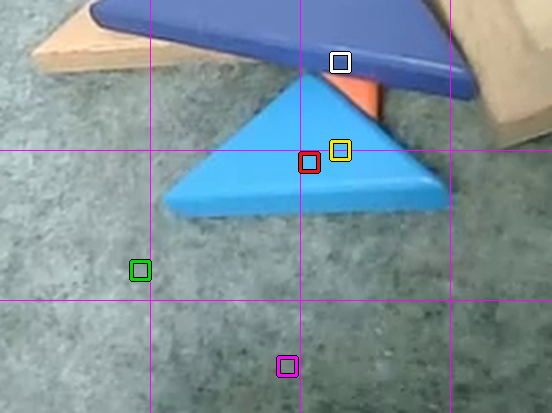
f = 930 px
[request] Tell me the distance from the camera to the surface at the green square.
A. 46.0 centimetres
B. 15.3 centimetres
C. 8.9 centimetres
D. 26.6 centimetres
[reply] B.
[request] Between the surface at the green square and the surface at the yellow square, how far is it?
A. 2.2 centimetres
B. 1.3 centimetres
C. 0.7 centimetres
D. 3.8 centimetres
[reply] D.
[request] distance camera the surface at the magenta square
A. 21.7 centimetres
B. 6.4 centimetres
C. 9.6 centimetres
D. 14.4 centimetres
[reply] D.
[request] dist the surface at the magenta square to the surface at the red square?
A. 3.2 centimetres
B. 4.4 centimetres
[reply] A.
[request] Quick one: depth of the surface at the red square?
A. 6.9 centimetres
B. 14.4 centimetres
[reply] B.
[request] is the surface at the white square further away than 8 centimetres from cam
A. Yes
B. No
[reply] A.
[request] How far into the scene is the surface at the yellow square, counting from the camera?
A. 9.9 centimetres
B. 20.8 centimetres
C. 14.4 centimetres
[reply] C.
